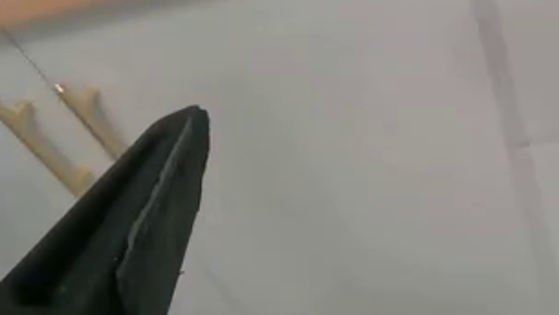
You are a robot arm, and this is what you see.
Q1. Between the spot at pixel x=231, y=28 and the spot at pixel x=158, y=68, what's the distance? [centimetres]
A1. 8.6 cm

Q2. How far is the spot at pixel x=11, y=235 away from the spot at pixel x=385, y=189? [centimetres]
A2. 46.9 cm

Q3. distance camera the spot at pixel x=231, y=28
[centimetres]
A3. 48.7 cm

